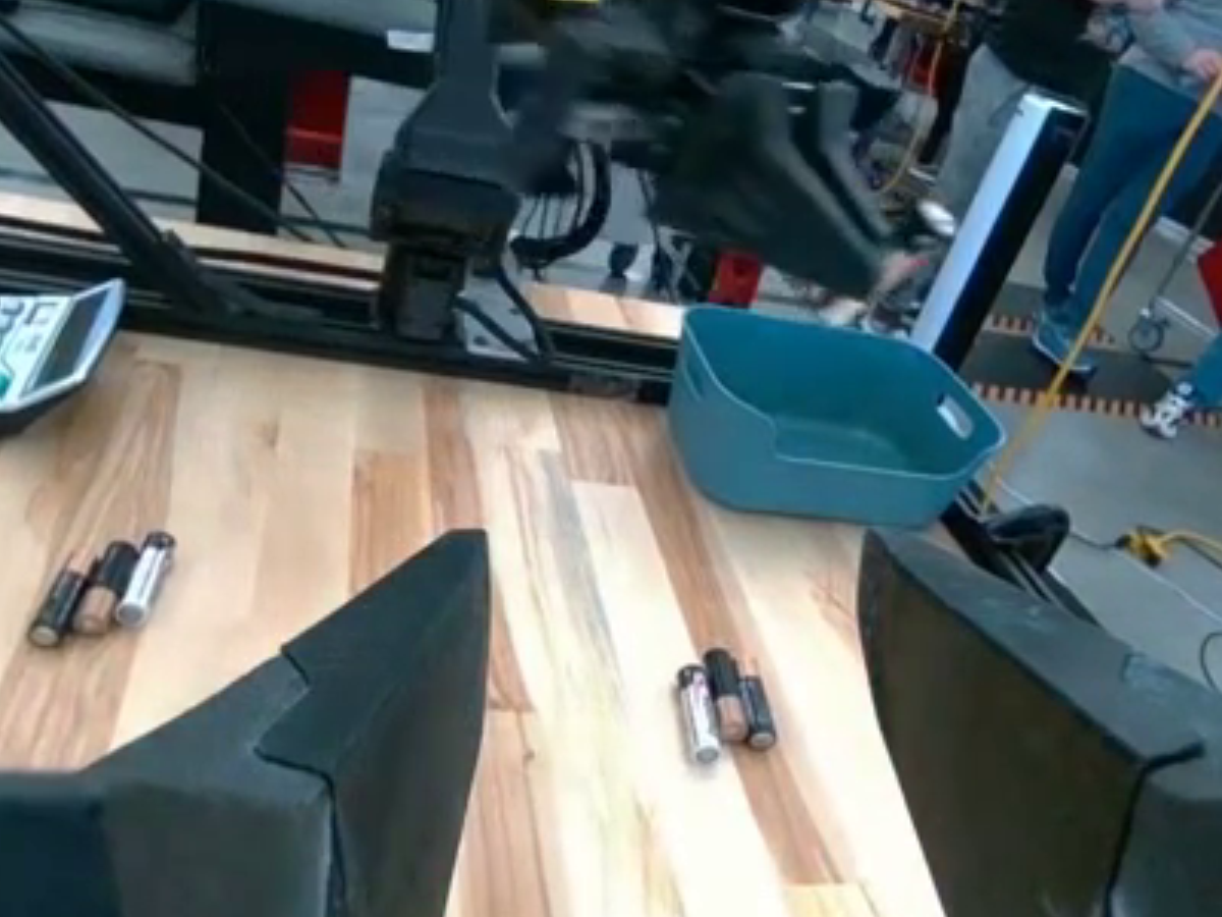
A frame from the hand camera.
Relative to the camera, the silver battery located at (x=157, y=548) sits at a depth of 17.8 inches.
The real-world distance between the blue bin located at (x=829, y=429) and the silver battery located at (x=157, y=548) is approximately 18.9 inches.
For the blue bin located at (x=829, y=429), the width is 8.2 inches.
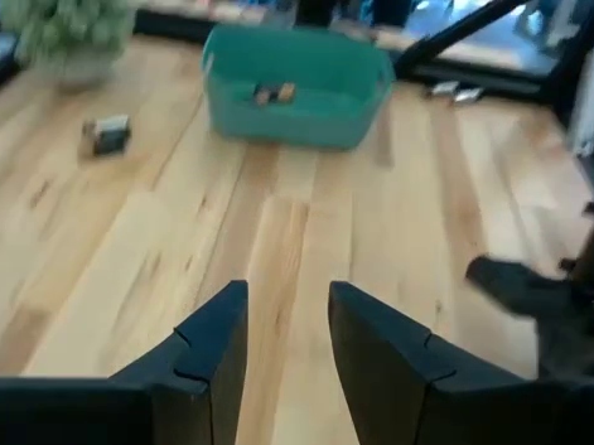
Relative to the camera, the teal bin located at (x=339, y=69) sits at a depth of 20.7 inches.
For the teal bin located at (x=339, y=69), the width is 7.5 inches.
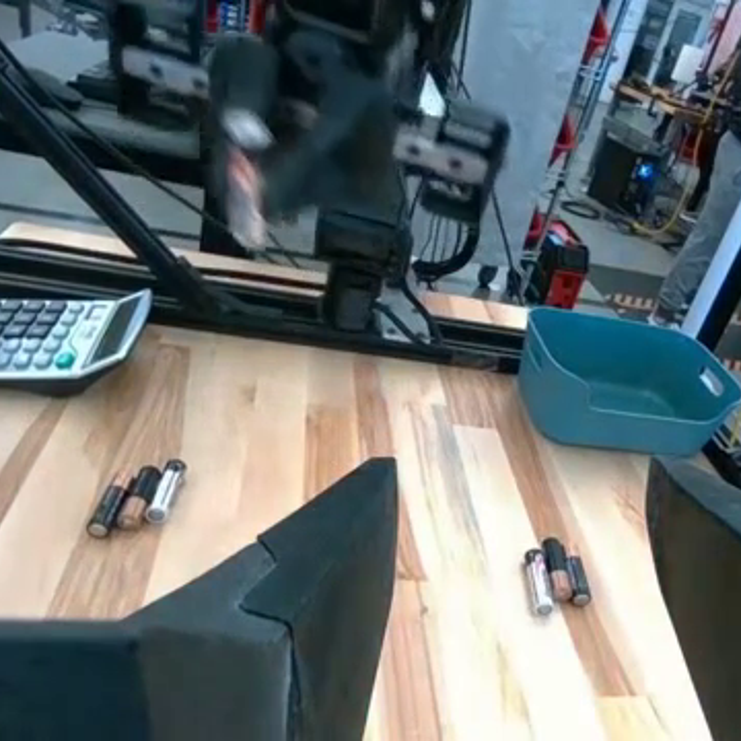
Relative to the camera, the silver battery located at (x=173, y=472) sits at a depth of 17.7 inches.
